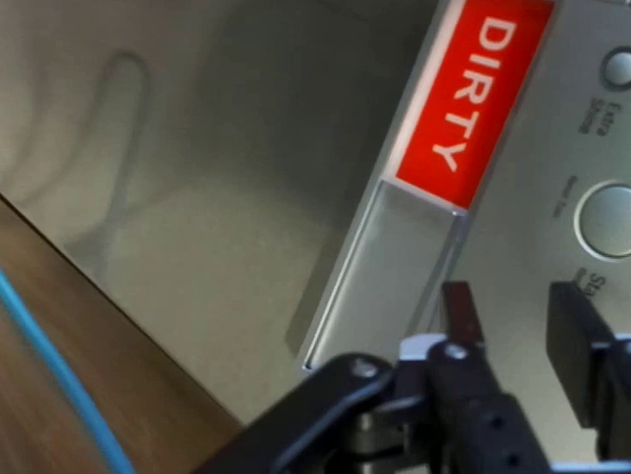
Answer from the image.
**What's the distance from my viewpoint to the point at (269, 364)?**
approx. 29.7 centimeters

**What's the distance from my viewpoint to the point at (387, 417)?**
approx. 11.6 centimeters

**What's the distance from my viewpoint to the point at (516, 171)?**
approx. 20.3 centimeters

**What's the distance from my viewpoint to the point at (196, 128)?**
approx. 35.5 centimeters

